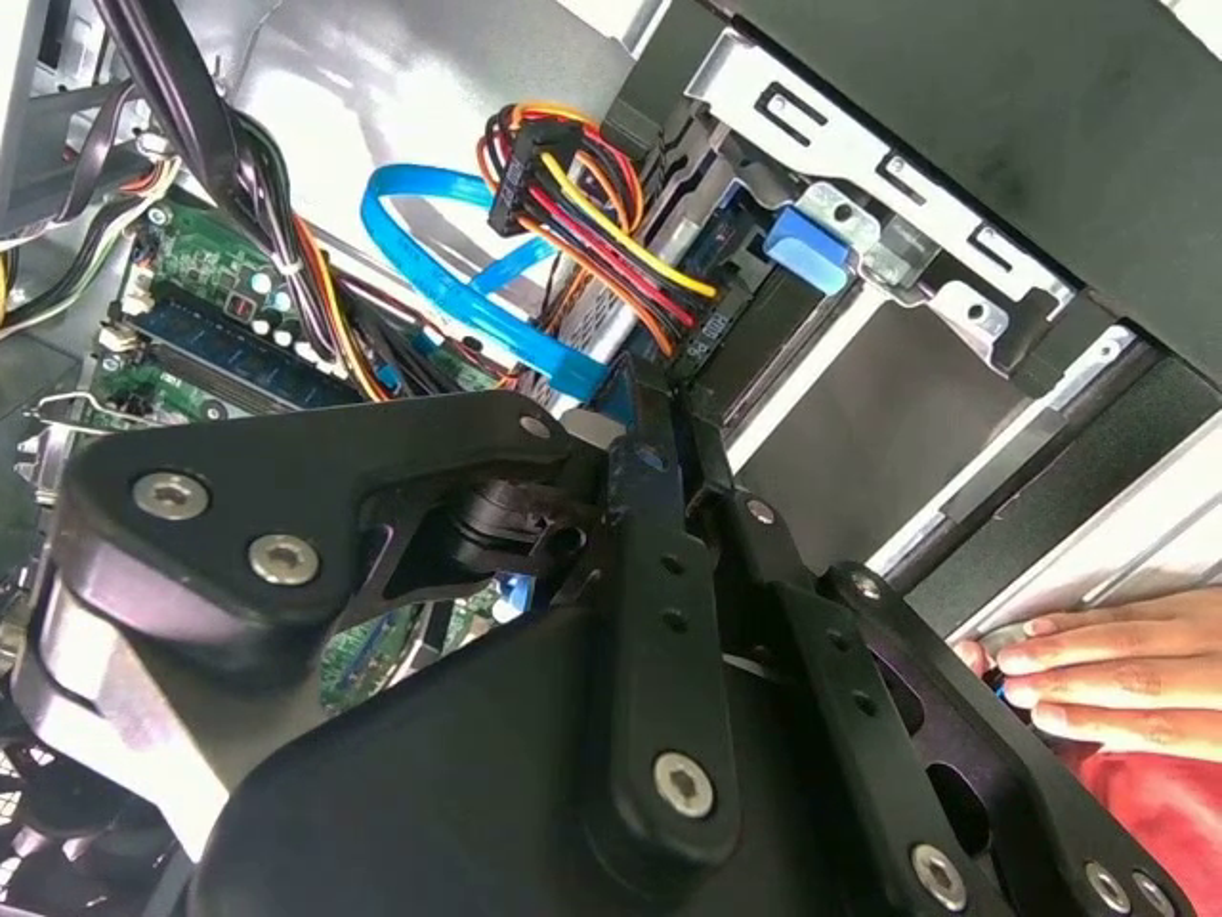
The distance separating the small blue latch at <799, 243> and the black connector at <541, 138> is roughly 0.055 meters.
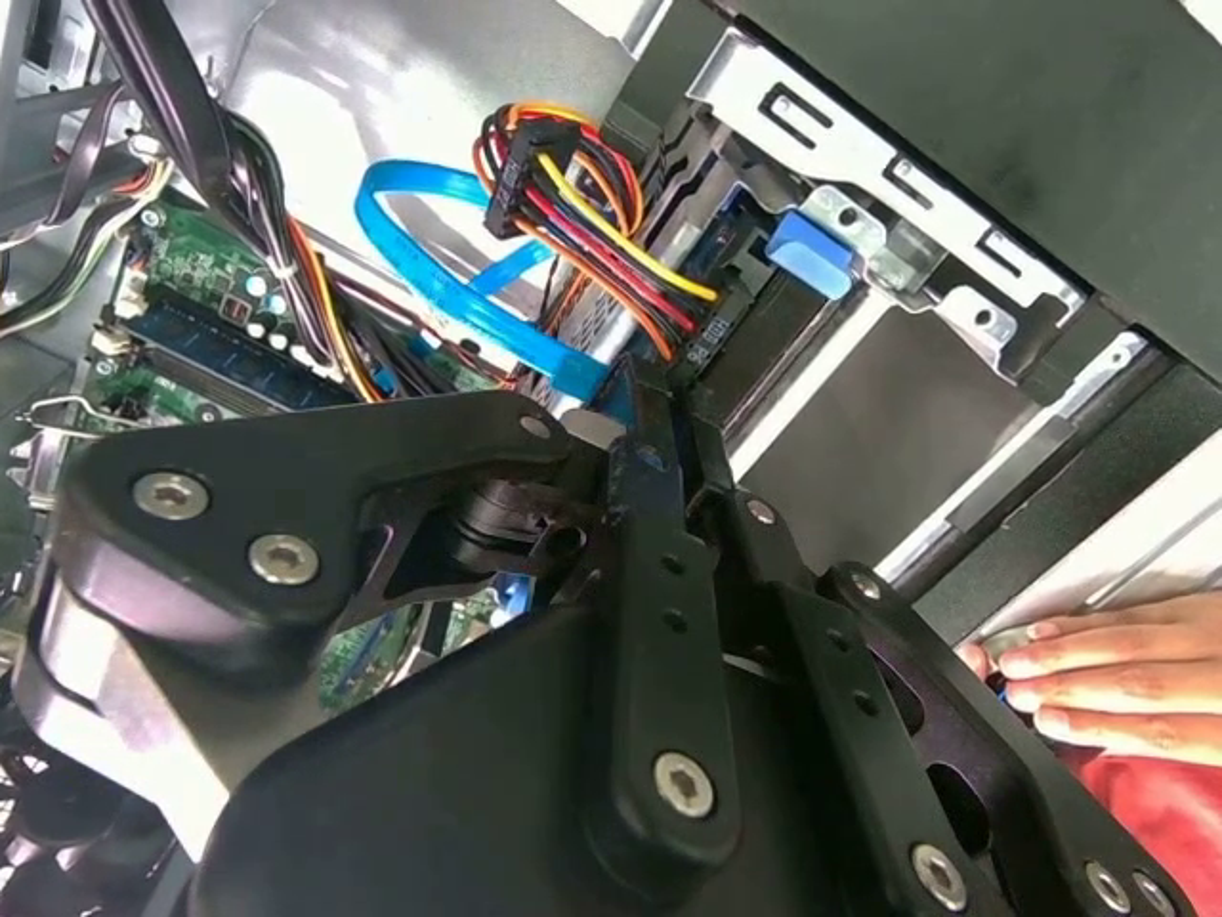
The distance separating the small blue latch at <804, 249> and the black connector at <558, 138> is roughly 0.054 meters.
